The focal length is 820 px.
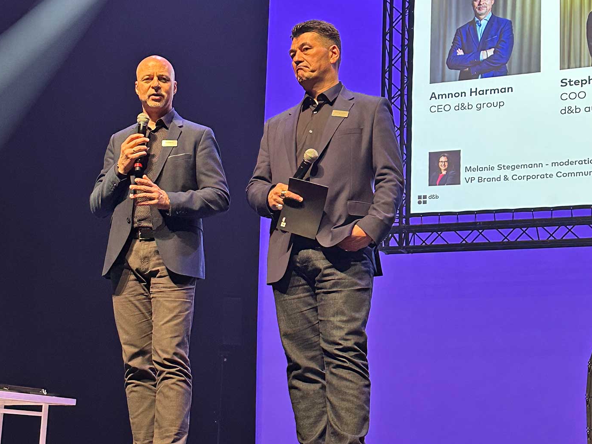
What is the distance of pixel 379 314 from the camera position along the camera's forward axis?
17.3 feet

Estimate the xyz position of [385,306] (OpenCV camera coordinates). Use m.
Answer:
(0.57, 0.54, 5.28)

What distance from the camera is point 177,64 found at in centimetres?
522

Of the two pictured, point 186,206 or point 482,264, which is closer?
point 186,206

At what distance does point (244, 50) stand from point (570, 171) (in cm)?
233

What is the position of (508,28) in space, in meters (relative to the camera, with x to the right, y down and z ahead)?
(1.31, -1.19, 5.05)

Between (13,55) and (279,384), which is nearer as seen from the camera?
(13,55)

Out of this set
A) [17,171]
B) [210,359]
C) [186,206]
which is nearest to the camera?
[186,206]

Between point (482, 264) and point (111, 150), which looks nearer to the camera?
point (111, 150)

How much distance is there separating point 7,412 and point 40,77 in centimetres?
193

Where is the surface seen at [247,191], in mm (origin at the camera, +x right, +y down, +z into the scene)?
(-175, -109, 2954)

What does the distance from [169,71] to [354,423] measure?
1.44m

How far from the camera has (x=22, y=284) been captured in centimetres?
419

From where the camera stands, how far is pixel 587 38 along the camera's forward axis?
16.0ft

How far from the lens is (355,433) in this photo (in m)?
2.54

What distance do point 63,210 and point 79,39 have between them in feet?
3.32

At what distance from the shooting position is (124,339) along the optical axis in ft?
9.43

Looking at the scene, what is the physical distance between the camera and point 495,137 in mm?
4905

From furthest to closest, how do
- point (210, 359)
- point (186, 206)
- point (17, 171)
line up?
point (210, 359) → point (17, 171) → point (186, 206)

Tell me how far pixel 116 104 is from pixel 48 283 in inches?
45.8

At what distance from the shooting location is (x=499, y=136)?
4.90 meters

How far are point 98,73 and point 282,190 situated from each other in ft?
7.86

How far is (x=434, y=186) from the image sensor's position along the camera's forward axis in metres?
5.00
